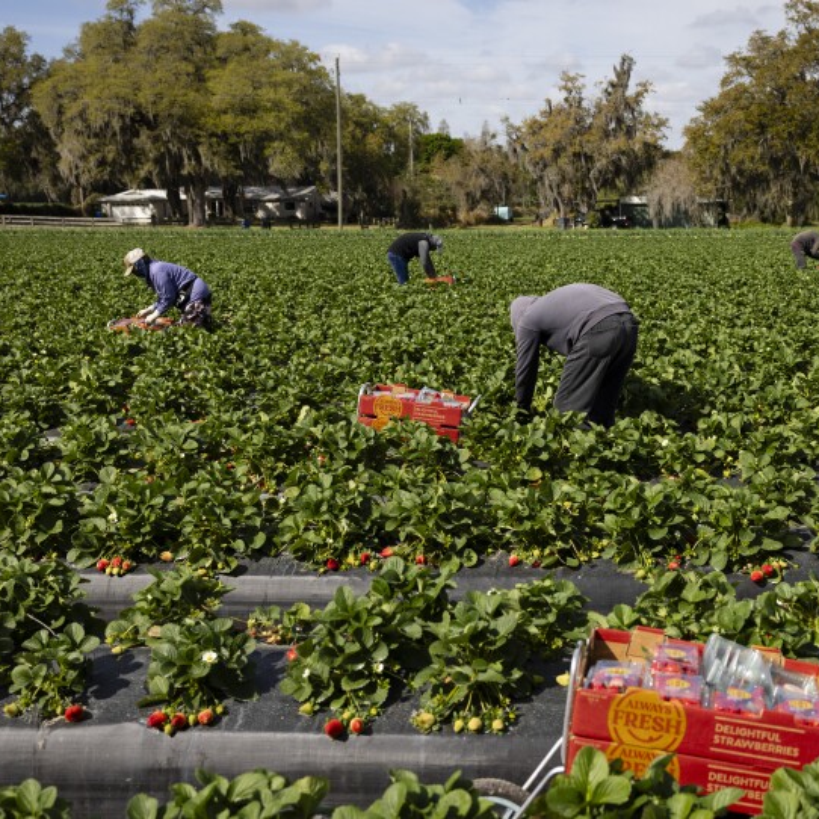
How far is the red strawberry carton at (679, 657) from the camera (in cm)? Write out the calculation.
Edge pixels: (652, 657), (701, 656)
Actual span ≈ 17.3 cm
Apparent span = √((701 - 652)² + (657 - 656)²) = 49 px
Focal length ≈ 970 px
Distance = focal length · actual span / apparent span = 970 · 17.3 / 49 = 342.5 cm
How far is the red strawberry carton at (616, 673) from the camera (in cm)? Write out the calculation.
Edge pixels: (587, 674), (645, 678)
Actual span ≈ 19.3 cm
Apparent span = √((645 - 587)² + (678 - 674)²) = 58 px
Distance = focal length · actual span / apparent span = 970 · 19.3 / 58 = 322.8 cm
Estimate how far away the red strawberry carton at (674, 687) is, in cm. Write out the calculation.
Edge pixels: (651, 686), (703, 689)
Actual span ≈ 16.9 cm
Apparent span = √((703 - 651)² + (689 - 686)²) = 52 px
Distance = focal length · actual span / apparent span = 970 · 16.9 / 52 = 315.2 cm
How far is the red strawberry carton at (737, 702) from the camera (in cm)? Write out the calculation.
Edge pixels: (708, 702), (765, 703)
Actual span ≈ 18.3 cm
Apparent span = √((765 - 708)² + (703 - 702)²) = 57 px
Distance = focal length · actual span / apparent span = 970 · 18.3 / 57 = 311.4 cm
